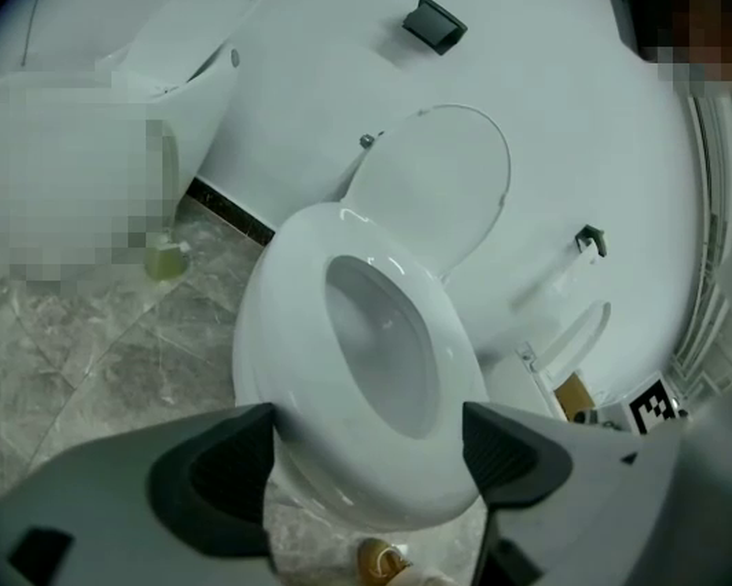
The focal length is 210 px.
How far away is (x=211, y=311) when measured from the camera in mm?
498

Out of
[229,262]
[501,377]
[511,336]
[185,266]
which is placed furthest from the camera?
[511,336]

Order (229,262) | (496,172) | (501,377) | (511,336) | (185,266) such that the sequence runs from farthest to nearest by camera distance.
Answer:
(511,336), (501,377), (229,262), (185,266), (496,172)

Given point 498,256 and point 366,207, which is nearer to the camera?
point 366,207

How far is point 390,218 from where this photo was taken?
0.465m

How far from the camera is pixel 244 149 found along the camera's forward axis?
64.8cm

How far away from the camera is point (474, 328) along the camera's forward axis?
1033 millimetres

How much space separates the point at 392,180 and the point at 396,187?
18 millimetres

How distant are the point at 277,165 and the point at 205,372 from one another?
2.366 feet

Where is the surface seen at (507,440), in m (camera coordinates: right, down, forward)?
(0.051, 0.053, 0.056)

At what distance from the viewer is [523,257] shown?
81.5cm

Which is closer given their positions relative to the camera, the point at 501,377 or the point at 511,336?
the point at 501,377

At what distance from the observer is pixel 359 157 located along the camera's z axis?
43.1cm

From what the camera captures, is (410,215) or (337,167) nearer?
(410,215)

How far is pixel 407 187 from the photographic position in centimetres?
44.5

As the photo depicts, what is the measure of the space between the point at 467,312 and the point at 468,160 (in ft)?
2.455

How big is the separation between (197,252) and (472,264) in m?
1.062

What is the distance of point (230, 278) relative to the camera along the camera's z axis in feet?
2.032

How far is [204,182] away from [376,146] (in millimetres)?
777

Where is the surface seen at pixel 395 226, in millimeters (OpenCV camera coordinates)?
(68, -156, 472)

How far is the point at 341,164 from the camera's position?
2.242ft

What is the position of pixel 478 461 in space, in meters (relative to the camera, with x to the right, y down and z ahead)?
(0.051, 0.075, 0.070)

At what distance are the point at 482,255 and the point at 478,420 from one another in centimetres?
90.0
